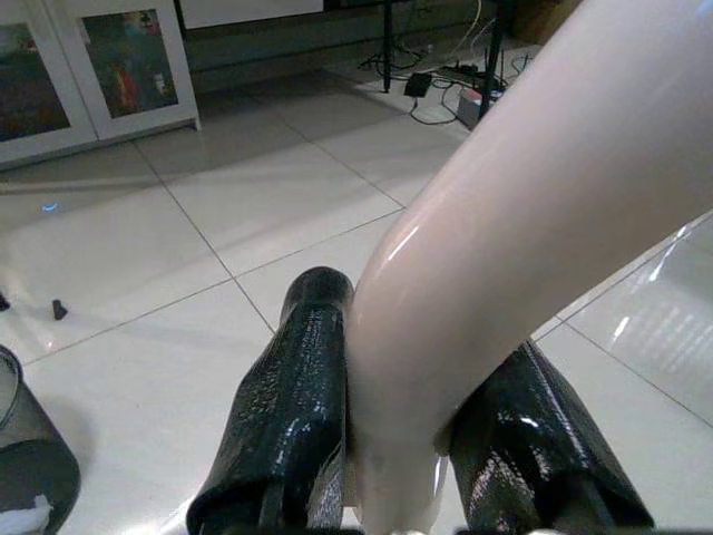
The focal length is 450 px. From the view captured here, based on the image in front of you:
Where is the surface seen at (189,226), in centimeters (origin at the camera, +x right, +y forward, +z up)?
(-41.4, 113.2, 9.2)

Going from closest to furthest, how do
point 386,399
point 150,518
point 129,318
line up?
1. point 386,399
2. point 150,518
3. point 129,318

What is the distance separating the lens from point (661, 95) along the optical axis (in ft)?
0.236

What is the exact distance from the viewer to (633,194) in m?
0.079

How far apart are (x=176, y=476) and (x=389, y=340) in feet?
2.513

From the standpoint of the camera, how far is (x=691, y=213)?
0.261 ft

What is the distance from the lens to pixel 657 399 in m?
0.789

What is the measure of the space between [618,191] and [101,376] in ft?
3.017

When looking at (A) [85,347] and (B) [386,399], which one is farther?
(A) [85,347]

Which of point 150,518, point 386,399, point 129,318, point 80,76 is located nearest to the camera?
point 386,399

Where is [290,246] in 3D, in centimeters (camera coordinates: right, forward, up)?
(-15.5, 107.5, 4.0)

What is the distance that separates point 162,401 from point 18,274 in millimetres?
517

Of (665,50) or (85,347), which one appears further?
(85,347)

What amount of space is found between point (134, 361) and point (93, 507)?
24.7 centimetres

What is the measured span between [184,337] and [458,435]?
34.87 inches

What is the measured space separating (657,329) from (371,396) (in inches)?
40.63

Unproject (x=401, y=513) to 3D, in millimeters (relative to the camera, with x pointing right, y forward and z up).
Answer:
(9, 85, -47)

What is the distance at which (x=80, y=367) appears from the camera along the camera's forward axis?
83.1cm

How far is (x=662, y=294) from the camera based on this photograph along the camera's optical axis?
0.963m

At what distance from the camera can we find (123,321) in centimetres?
90.4

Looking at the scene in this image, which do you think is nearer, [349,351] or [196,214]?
[349,351]

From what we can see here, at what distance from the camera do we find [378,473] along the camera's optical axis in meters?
0.075

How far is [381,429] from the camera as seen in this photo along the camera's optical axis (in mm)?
68
